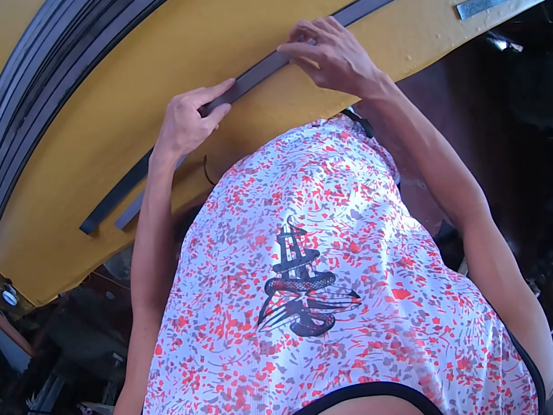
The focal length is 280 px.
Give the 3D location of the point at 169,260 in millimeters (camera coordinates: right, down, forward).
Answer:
(-152, 79, 370)

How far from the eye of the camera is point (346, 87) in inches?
13.51

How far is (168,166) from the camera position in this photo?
0.357 meters

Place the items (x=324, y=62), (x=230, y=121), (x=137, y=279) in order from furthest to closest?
(x=230, y=121)
(x=137, y=279)
(x=324, y=62)

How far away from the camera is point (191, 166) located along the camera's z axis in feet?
1.525

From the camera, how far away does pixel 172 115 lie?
345mm

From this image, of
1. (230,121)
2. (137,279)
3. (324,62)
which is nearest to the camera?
(324,62)

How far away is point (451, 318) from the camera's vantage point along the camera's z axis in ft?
0.528

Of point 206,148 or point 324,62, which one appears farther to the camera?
point 206,148

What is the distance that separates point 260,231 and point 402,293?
0.482ft

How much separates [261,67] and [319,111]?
12.2 centimetres

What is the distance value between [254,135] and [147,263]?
267 millimetres

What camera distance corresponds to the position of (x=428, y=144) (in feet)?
1.059

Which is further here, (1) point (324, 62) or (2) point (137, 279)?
(2) point (137, 279)

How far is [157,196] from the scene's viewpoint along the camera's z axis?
14.00 inches

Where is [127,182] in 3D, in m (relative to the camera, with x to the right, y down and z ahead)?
(-0.293, -0.045, 0.485)

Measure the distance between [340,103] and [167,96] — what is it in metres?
0.290

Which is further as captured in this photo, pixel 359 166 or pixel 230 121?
pixel 230 121

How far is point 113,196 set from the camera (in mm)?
495

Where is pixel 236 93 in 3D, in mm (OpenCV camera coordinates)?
(-61, -178, 400)

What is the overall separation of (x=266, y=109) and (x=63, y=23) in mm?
386

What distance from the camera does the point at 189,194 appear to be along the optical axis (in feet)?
1.604

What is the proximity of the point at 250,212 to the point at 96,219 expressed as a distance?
1.426 ft
